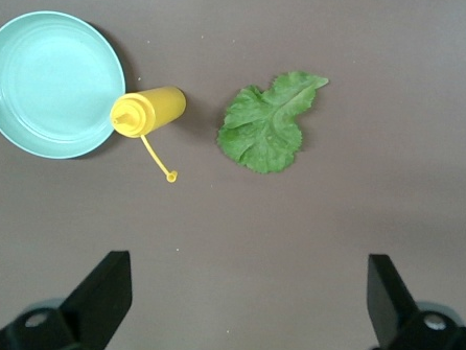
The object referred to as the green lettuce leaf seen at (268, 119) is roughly 14.1 centimetres long.
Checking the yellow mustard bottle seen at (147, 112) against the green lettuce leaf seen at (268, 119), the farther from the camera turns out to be the green lettuce leaf.
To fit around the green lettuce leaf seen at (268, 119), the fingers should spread 9.8 centimetres.
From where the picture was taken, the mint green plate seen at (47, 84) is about 55.8 centimetres away.
